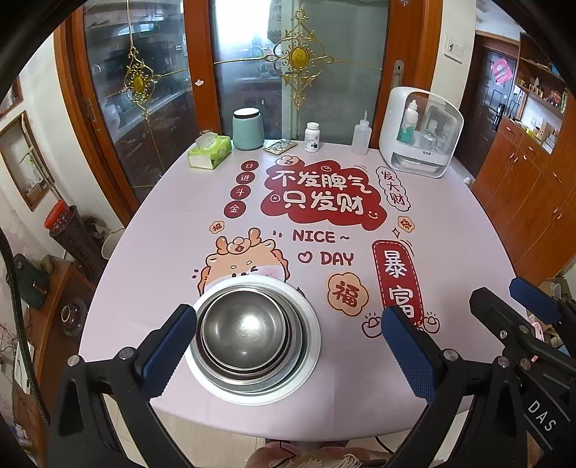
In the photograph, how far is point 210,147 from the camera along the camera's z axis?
2.105ft

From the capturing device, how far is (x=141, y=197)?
1.142 meters

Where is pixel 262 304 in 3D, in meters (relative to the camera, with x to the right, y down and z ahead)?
(-0.031, 0.080, 0.289)

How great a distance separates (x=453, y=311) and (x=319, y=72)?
2.673 feet

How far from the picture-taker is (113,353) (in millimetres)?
298

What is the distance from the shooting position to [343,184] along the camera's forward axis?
0.608 meters

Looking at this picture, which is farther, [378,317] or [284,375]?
[378,317]

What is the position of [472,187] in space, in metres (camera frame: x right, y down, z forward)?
(2.108, -0.638, 1.778)

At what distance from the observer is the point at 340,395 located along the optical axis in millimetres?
284

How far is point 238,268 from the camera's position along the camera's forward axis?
0.432 meters

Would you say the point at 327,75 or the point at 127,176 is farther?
the point at 127,176

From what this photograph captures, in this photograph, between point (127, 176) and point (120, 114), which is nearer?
point (120, 114)

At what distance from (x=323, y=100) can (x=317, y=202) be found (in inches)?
17.54

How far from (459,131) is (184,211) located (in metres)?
0.891

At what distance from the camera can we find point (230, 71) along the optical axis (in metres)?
0.599

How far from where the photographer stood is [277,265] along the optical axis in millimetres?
437

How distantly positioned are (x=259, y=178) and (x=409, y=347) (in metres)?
0.604

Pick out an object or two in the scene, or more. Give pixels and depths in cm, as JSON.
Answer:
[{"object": "white plate", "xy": [310, 360], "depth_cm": 30.8}, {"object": "nested steel bowls", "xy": [245, 326], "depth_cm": 27.8}]
